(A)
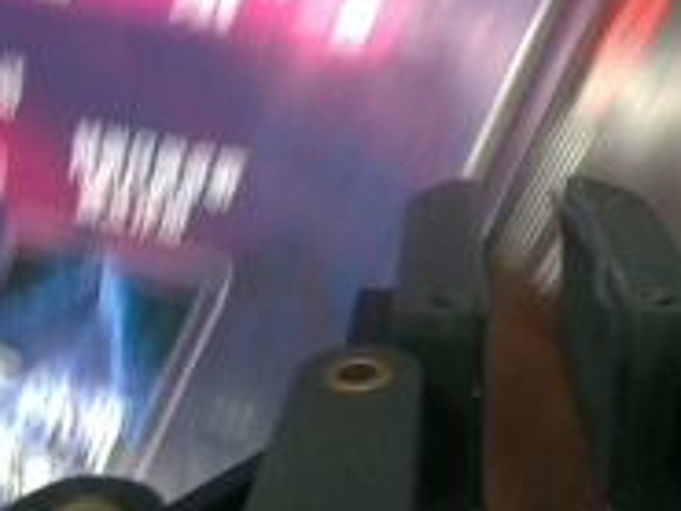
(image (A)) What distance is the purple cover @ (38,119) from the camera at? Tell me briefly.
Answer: 12.7 cm, roughly.
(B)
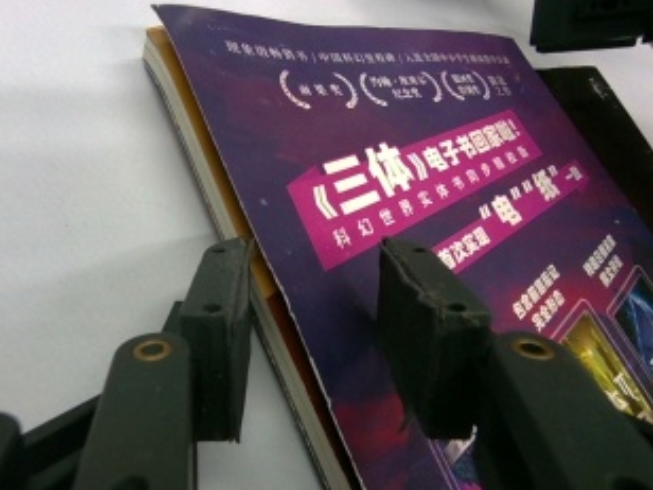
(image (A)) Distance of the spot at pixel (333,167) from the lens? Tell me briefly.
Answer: Roughly 10.3 cm from the viewpoint.
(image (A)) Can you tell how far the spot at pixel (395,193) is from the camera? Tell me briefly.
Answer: Estimated at 9.9 cm.
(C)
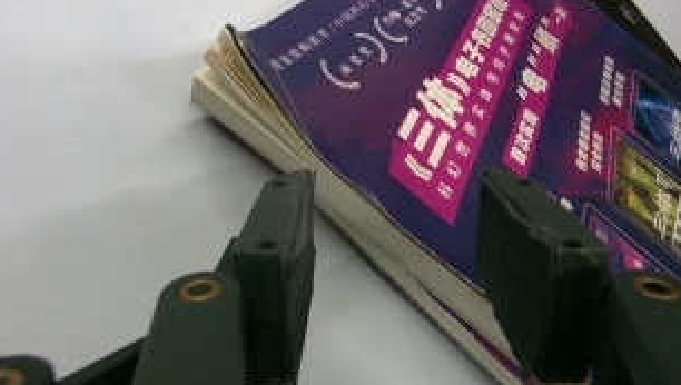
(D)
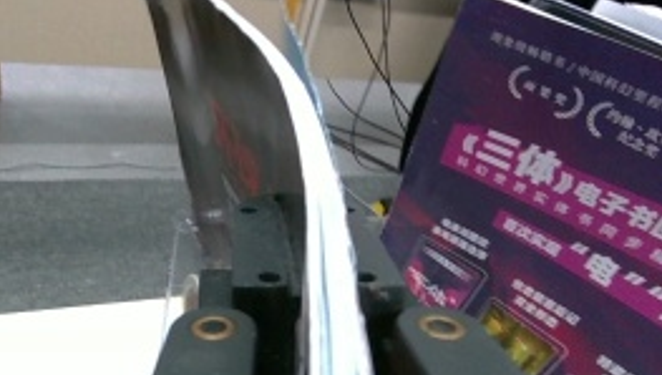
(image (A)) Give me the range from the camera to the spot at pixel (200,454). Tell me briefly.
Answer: The camera is 10.5 cm from the spot at pixel (200,454).
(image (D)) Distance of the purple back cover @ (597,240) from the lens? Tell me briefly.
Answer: That's 23.7 cm.
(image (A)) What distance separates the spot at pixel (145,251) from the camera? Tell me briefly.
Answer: Its depth is about 11.3 cm.
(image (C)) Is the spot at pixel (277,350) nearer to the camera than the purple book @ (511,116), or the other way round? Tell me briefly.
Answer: Going with the spot at pixel (277,350).
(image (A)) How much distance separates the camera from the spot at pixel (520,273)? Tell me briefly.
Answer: Roughly 9.7 cm.
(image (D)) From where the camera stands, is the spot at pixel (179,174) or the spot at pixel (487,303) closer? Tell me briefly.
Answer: The spot at pixel (487,303) is closer to the camera.
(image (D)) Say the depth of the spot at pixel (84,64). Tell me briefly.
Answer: The camera is 135.7 cm from the spot at pixel (84,64).
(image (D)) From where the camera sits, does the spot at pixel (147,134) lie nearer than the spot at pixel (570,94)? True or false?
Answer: False
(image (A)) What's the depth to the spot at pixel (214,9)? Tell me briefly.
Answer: Close to 11.7 cm.
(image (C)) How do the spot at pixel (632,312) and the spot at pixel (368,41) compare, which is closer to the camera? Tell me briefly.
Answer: The closer one is the spot at pixel (632,312).
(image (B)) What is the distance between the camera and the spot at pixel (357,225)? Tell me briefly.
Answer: The spot at pixel (357,225) sits about 12.7 cm away.
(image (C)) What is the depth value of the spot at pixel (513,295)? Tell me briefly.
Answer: The spot at pixel (513,295) sits about 8.2 cm away.
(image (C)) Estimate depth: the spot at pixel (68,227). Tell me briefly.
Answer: 12.6 cm or so.
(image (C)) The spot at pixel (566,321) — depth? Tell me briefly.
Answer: It's 7.1 cm away.
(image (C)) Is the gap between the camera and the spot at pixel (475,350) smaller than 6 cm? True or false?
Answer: False
